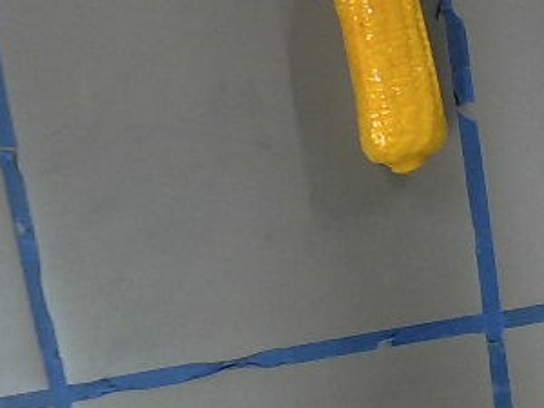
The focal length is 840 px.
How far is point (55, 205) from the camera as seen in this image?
43.8 centimetres

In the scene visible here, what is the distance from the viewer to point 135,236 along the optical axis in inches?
17.34

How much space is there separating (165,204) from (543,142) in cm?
20.1

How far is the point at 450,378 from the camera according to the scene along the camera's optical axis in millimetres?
454

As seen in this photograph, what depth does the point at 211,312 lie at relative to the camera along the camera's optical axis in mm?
446

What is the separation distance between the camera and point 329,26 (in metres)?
0.431

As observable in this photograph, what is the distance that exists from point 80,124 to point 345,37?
14.2 cm

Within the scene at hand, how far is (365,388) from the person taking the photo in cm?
45.3

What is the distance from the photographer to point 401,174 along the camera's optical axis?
0.441 metres

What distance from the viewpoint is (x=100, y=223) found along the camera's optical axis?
17.29 inches

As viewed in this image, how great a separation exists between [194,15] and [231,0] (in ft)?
0.065

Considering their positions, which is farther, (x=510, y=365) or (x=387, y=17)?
(x=510, y=365)

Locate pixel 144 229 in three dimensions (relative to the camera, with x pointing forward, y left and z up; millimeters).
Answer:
(440, 67, -13)

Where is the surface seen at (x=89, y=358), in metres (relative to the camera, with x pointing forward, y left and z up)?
(0.447, 0.097, -0.082)

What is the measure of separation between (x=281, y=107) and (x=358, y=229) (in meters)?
0.075

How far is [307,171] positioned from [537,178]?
122 millimetres

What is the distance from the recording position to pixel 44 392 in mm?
448

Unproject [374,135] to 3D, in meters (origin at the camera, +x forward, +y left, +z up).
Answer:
(0.400, -0.049, 0.033)

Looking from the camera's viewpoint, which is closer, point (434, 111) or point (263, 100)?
point (434, 111)

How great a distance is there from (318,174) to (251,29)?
0.268 feet
